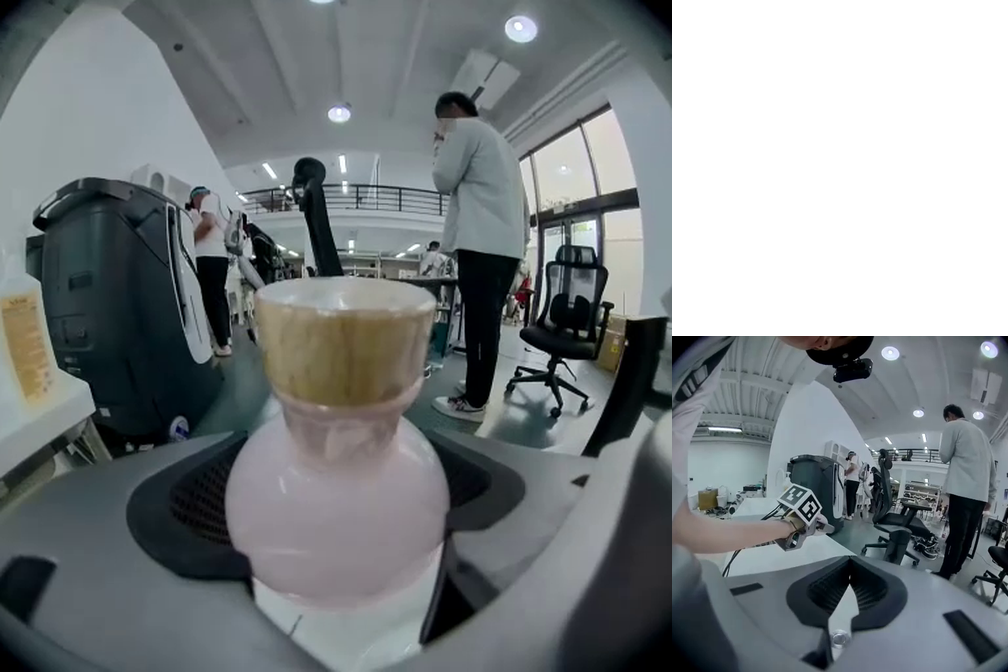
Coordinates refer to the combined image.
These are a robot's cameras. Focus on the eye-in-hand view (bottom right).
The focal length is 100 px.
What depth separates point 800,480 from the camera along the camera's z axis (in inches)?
44.52

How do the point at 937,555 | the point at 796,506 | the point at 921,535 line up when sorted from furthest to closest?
the point at 937,555 → the point at 921,535 → the point at 796,506

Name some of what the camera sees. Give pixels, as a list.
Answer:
- drain [833, 639]

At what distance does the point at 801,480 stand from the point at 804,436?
4.794 feet

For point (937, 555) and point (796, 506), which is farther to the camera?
point (937, 555)

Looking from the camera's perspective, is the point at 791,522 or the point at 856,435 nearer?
the point at 791,522

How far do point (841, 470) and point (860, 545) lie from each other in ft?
3.51

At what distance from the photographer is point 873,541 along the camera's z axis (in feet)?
4.58

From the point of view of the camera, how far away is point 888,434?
5149mm

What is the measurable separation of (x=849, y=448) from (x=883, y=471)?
99.96 inches

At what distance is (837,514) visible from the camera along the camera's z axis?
4.722 ft

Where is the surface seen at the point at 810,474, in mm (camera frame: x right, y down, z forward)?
(-335, -324, 1076)

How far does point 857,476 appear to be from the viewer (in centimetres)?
213.7

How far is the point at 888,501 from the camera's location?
0.85 m

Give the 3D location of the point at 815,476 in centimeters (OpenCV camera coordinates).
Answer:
(-26.9, -30.3, 108.7)

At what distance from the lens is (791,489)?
0.798 ft

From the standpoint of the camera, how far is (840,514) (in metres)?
1.54

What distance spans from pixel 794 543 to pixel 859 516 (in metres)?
2.52
